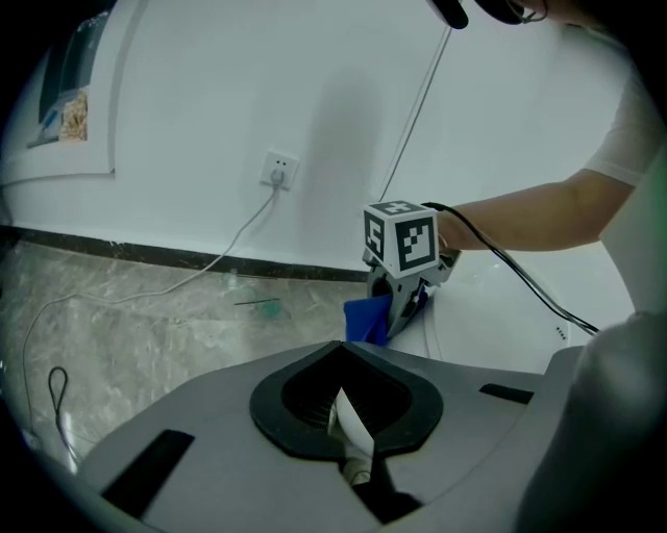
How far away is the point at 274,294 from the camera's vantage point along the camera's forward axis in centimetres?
58.1

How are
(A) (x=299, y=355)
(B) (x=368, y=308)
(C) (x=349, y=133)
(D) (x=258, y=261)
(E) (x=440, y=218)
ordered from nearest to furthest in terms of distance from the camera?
(A) (x=299, y=355) → (E) (x=440, y=218) → (B) (x=368, y=308) → (C) (x=349, y=133) → (D) (x=258, y=261)

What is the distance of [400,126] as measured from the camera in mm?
352

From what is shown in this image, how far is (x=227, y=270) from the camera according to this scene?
0.524 meters

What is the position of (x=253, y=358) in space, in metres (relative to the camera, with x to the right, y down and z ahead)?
(-0.246, 0.271, 0.392)

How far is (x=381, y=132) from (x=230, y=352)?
0.768 meters

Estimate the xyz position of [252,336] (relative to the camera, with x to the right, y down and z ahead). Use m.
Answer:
(-0.266, 0.221, 0.435)

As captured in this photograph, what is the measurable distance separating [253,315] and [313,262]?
31.2 centimetres

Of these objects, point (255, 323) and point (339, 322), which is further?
point (339, 322)

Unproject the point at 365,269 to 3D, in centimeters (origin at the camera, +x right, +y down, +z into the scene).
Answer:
(14.5, 1.4, 81.3)

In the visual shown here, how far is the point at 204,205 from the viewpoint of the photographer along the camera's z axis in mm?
358

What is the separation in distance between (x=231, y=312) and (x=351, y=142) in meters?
0.639

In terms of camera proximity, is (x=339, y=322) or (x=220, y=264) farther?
(x=339, y=322)

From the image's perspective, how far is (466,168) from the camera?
51.8cm

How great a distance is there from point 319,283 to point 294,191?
1.418 feet

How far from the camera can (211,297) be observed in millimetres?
443

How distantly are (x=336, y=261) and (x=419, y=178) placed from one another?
1.591ft

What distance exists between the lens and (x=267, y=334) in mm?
464

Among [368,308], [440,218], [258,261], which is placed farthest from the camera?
[258,261]

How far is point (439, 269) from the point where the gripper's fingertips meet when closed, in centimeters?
15.1

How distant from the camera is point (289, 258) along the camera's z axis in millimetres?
600

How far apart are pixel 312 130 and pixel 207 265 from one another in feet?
1.808

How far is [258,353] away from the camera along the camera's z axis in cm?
41.0

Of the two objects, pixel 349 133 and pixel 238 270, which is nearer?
pixel 349 133

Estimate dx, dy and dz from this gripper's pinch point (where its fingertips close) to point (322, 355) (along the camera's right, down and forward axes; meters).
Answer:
(-0.017, -0.001, -0.025)

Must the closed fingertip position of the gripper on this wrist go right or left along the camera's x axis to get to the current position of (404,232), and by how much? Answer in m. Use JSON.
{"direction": "right", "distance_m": 0.059}

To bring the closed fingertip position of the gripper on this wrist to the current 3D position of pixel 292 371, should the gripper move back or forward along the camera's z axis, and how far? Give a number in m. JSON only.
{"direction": "back", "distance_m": 0.044}
